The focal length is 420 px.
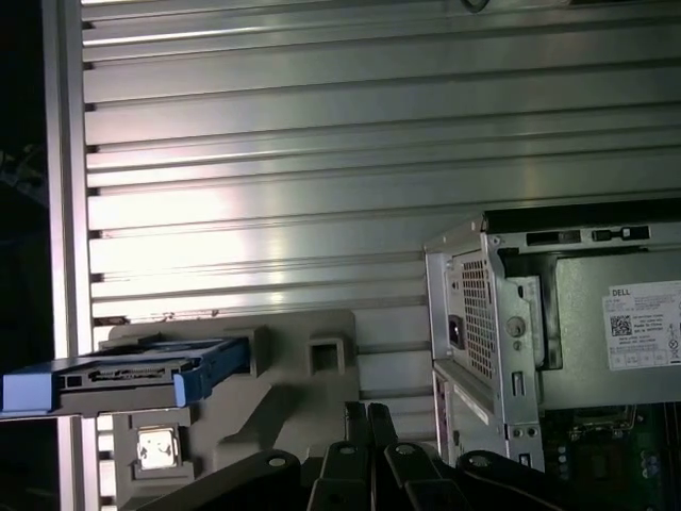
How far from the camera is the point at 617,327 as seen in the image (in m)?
0.212

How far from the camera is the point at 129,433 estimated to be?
36.1 cm

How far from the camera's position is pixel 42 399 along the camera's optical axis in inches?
8.49

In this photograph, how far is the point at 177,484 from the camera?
35.0 centimetres

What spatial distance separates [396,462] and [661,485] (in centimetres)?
37.1

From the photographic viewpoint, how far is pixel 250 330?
0.332m

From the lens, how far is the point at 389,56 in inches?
15.09

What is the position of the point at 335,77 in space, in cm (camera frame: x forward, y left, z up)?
(38.3, 0.4, 16.8)

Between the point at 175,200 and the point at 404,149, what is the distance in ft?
0.700

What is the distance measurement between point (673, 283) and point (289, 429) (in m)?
0.295

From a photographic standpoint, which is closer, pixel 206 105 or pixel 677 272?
pixel 677 272

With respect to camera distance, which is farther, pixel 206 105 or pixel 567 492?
pixel 206 105

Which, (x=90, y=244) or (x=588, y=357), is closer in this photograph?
(x=588, y=357)

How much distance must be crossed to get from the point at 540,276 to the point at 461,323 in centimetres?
11.8

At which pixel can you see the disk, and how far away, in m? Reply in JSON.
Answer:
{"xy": [129, 377], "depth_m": 0.219}

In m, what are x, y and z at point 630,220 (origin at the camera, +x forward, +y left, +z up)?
(0.205, -0.142, 0.020)

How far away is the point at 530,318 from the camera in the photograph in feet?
0.658

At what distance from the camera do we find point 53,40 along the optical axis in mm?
388
